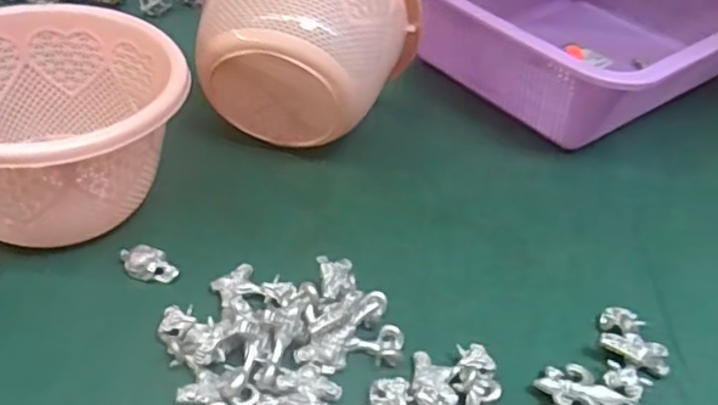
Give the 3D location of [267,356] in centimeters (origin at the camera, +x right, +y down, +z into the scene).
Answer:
(-4.2, 7.1, 32.1)

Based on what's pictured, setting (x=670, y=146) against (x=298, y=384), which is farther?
(x=670, y=146)

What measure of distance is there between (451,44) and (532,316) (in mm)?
231

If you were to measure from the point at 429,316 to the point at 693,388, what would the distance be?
13.0cm

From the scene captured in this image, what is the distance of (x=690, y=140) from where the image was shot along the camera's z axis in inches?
21.40

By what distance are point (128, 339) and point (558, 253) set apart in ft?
0.82

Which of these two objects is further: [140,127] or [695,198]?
[695,198]

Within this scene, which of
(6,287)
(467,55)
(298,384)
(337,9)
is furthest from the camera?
(467,55)

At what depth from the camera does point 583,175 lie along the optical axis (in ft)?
1.60

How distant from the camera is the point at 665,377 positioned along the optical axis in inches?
14.15

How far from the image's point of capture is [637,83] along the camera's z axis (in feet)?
1.47

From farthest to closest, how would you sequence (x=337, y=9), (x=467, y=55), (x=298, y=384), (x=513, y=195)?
(x=467, y=55) > (x=513, y=195) > (x=337, y=9) > (x=298, y=384)

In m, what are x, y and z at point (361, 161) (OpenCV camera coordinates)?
(0.001, -0.028, 0.466)

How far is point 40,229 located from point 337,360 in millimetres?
162

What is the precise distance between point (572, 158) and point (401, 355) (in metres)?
0.23

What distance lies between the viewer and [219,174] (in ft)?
1.44

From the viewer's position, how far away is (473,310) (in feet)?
1.25

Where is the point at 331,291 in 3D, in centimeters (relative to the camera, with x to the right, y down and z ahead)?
(-1.4, 4.4, 34.3)

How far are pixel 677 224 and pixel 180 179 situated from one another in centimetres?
31.3

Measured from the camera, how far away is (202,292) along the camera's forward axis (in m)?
0.36

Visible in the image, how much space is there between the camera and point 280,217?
0.42m

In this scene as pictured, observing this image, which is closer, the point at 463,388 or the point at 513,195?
the point at 463,388

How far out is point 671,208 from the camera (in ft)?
1.54
